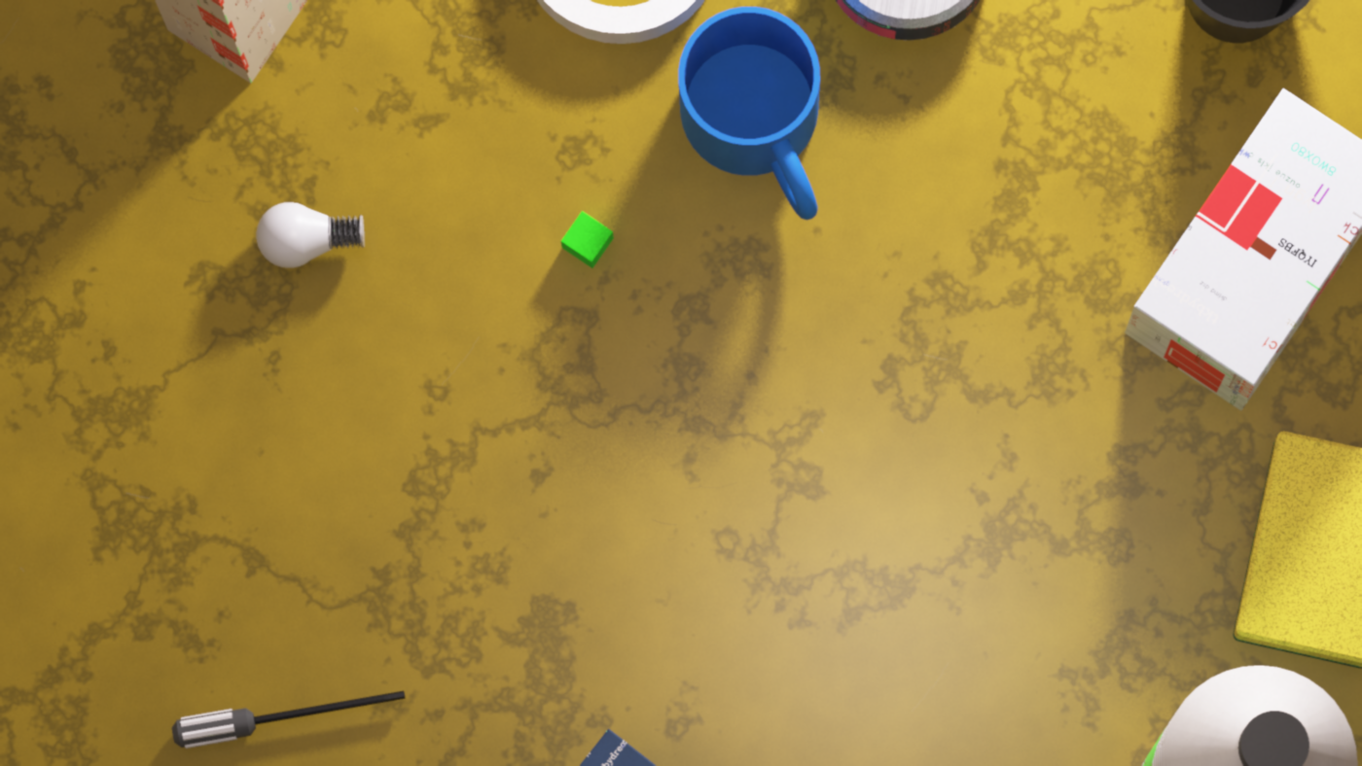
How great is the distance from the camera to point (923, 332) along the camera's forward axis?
293.4cm

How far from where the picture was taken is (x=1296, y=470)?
289.6 cm

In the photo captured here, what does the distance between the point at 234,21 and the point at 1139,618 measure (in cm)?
53.3

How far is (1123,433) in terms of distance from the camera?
2924 mm

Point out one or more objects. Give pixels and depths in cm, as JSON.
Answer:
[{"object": "mug", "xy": [752, 97], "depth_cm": 295.0}, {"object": "screwdriver", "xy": [246, 720], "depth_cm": 289.1}]

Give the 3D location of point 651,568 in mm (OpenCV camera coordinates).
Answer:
(-15, 92, 2916)

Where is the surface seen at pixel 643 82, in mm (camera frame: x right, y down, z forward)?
(-19, -151, 2956)

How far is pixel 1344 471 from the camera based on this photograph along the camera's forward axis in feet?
9.50

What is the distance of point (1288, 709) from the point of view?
2626 millimetres

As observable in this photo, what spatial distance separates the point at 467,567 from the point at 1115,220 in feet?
1.20

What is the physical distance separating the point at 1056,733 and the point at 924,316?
0.22 metres

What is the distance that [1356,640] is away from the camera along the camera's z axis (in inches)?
113.45

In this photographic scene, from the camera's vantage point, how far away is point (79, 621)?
2915 mm

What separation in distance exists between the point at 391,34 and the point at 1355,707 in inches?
23.08

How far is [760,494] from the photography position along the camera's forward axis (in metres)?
2.92
